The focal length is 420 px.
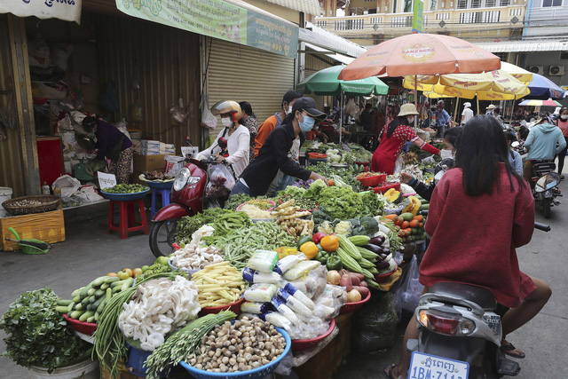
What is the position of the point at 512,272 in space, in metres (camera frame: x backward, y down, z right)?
(-2.62, 0.52, 1.42)

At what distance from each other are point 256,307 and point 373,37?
1238 inches

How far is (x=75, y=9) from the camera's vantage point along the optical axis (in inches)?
203

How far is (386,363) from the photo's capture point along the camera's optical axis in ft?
12.0

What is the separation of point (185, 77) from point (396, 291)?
21.9 ft

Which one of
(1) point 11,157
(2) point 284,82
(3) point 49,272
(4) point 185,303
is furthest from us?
(2) point 284,82

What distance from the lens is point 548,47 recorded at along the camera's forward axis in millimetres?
26297

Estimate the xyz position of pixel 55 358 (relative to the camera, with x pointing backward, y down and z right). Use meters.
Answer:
(-2.55, 1.02, -1.38)

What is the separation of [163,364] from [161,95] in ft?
25.9

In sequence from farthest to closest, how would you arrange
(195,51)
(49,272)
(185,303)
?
(195,51) > (49,272) > (185,303)

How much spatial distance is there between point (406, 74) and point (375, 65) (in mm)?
534

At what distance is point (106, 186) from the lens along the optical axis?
6402 millimetres

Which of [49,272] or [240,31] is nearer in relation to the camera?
[49,272]

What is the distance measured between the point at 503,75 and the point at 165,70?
7953 mm

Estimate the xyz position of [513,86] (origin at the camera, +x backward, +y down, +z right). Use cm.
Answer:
(-991, -242, 540)

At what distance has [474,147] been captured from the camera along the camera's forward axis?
8.41 feet

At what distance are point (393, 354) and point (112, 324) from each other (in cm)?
251

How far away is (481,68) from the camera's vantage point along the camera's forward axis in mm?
6027

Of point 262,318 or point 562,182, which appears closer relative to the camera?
point 262,318

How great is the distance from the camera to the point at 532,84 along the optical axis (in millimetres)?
13203

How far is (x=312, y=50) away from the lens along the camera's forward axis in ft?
42.5

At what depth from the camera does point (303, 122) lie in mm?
5168

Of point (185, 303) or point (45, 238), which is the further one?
point (45, 238)
